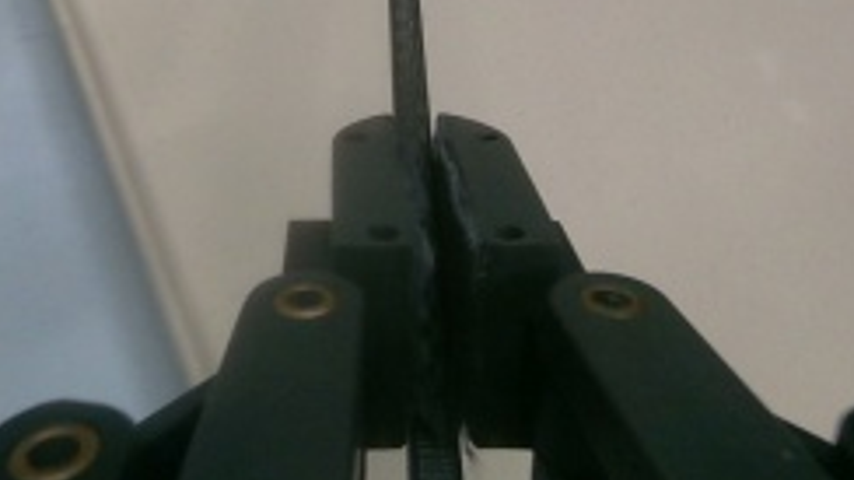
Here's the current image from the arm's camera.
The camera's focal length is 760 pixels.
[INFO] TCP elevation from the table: 64 millimetres
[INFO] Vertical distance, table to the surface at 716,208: 0 millimetres
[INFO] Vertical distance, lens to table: 156 millimetres
